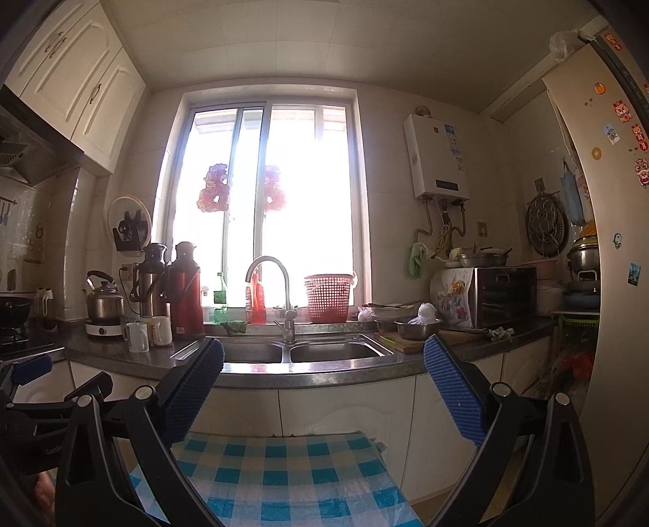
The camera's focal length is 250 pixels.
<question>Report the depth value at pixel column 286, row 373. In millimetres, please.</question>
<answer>Roughly 596 mm.</answer>
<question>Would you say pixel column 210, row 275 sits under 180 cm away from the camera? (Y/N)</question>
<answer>Y</answer>
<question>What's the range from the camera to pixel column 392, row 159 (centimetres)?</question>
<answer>About 128.6 cm.</answer>
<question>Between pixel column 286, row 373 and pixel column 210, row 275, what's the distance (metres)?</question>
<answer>They're about 0.806 m apart.</answer>
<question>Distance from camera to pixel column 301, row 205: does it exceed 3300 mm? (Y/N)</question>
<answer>N</answer>
